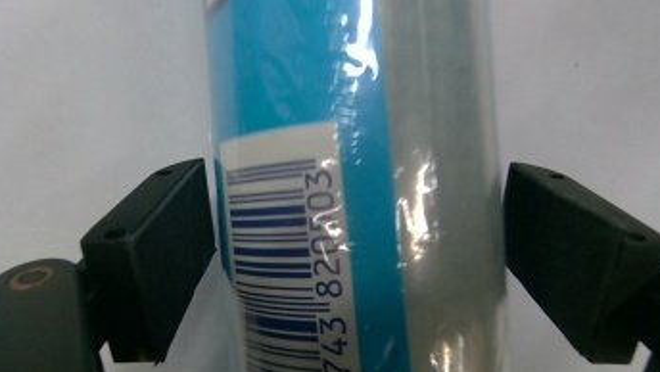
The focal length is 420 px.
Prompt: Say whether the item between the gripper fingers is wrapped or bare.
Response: Wrapped in clear plastic

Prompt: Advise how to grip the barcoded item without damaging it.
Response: Squeeze both sides gently and evenly

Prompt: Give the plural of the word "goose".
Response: Geese

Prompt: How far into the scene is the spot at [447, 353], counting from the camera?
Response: Around 71 mm.

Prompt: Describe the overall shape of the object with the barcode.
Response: Cylindrical

